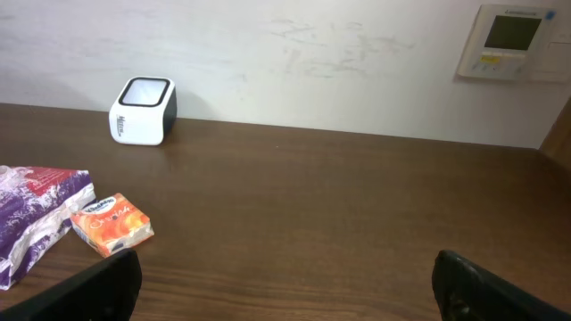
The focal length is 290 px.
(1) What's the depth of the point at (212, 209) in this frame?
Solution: about 37.2 cm
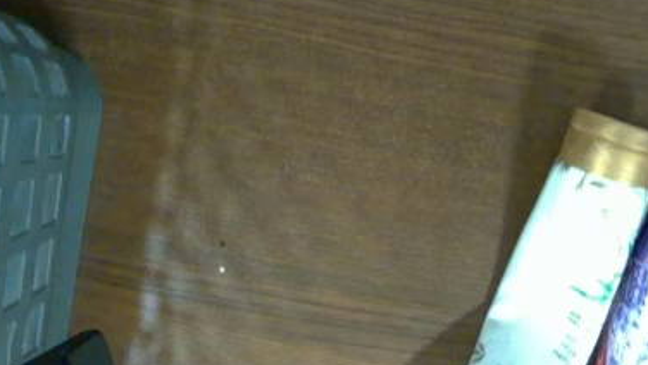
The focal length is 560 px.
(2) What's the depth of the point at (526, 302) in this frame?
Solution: about 27.9 cm
